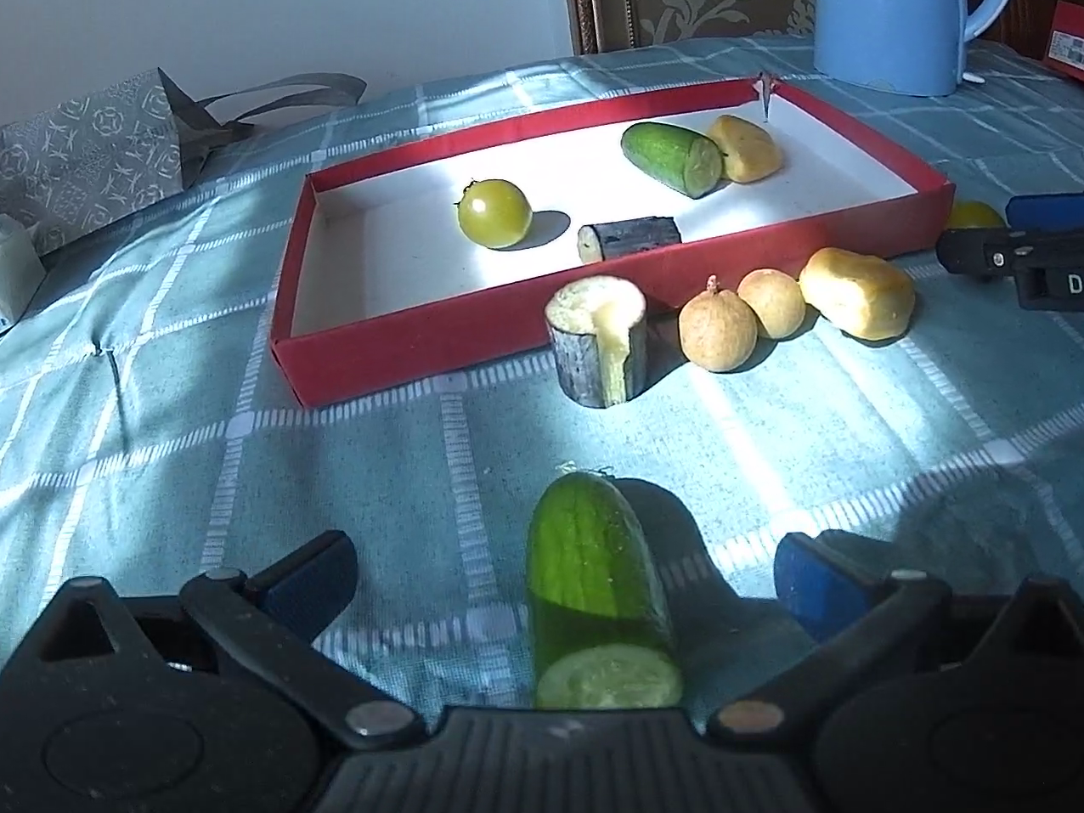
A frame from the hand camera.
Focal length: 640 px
Tell me the distance between the grey patterned bag at pixel (87, 162) and the shallow red box at pixel (347, 331). (Unit: inches) Roughly is fine. Just about 17 inches.
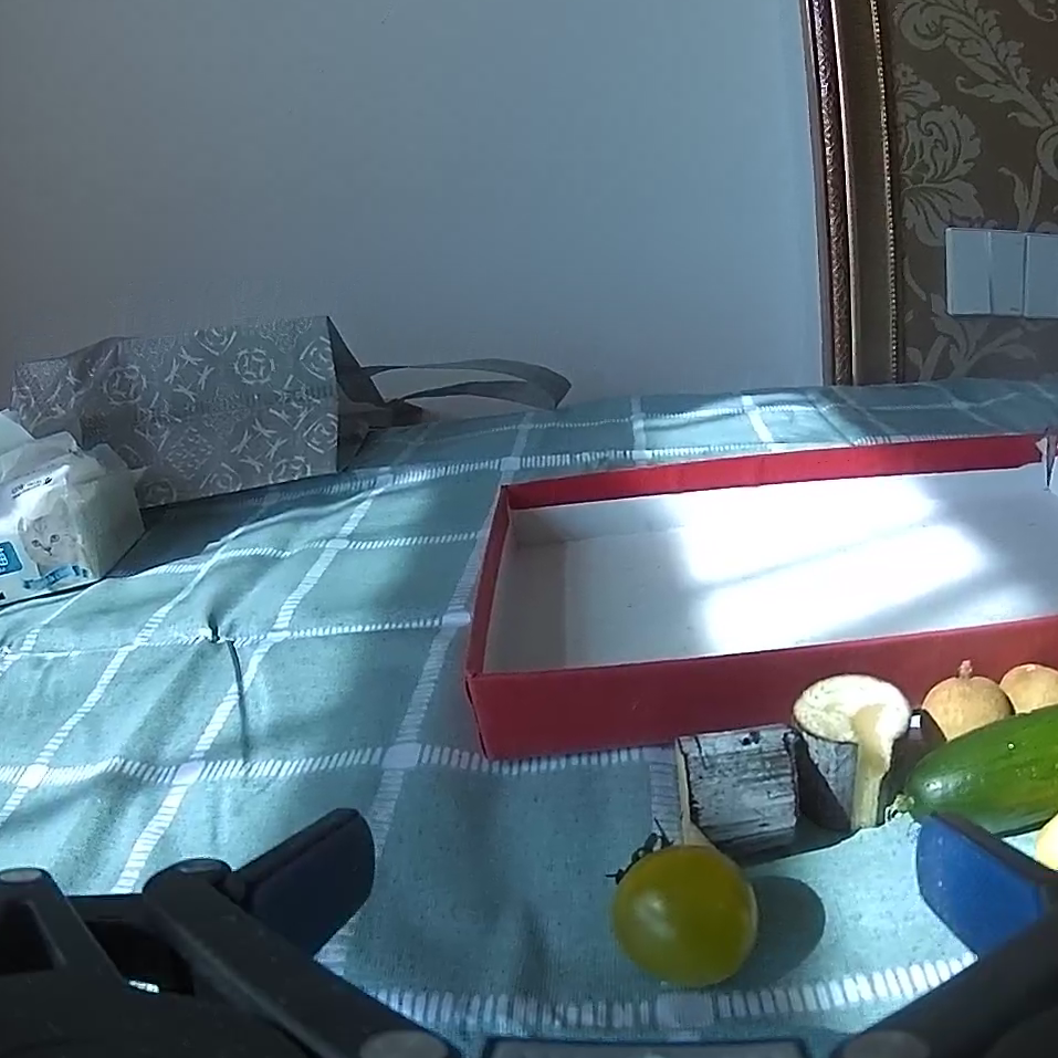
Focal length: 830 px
Tell me the distance between the tissue pack at pixel (54, 530) and the round green tomato at pixel (681, 909). (Unit: inches) Roughly is fine. Just about 18 inches.
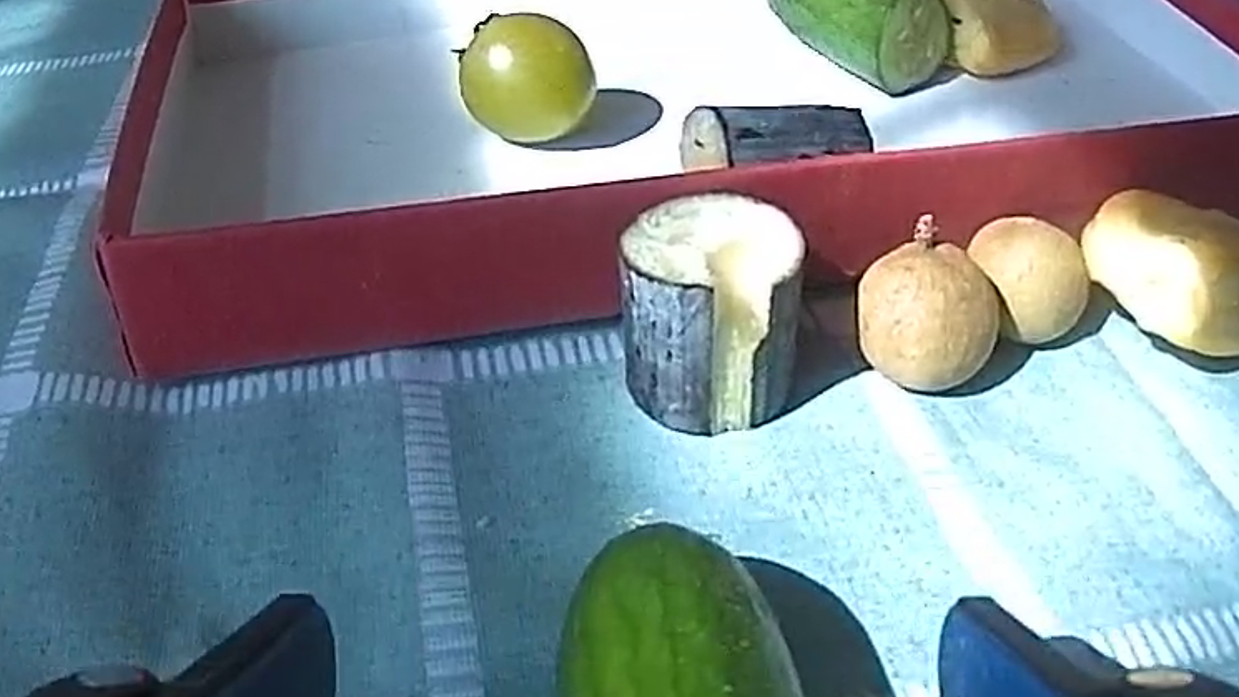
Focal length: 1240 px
Tell me the distance between the yellow-green tomato at pixel (526, 80) and the shallow red box at pixel (331, 177). (Unit: inches) Roughly is fine. Just about 2 inches.
